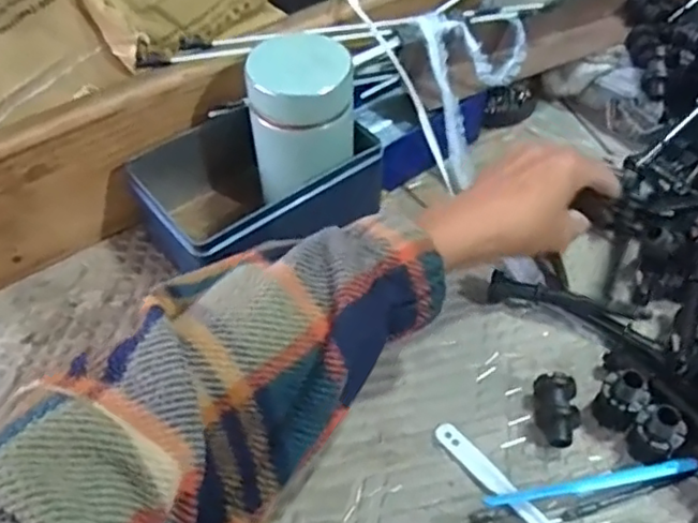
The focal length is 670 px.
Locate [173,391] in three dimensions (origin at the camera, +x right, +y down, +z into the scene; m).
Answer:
(-0.070, 0.052, 0.268)

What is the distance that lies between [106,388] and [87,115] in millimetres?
203

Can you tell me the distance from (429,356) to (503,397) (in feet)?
0.160

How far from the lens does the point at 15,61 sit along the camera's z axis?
119.0cm

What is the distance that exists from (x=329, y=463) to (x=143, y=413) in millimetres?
130

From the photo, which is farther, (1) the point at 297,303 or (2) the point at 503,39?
(2) the point at 503,39

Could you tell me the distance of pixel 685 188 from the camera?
455 mm

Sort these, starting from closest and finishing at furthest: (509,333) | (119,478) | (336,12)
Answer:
(119,478)
(509,333)
(336,12)

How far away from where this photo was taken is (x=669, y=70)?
504 millimetres

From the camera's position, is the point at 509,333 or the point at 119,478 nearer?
the point at 119,478

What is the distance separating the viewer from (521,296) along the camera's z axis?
416 mm

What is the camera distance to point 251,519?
30.2 cm

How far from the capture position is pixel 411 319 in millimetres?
347

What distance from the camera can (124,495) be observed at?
0.251 metres

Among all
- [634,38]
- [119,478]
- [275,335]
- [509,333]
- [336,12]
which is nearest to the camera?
[119,478]

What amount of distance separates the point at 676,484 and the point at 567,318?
11.2cm

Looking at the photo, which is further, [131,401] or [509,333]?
[509,333]

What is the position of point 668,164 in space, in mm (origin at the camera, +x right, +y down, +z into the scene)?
(234, -71, 486)

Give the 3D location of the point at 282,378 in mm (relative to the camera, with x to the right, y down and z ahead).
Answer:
(-30, 53, 303)

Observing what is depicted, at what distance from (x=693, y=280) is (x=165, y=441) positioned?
0.316 metres

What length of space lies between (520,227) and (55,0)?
109.5 centimetres

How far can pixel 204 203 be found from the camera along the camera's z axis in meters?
0.491

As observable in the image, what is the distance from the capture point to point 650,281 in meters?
0.427
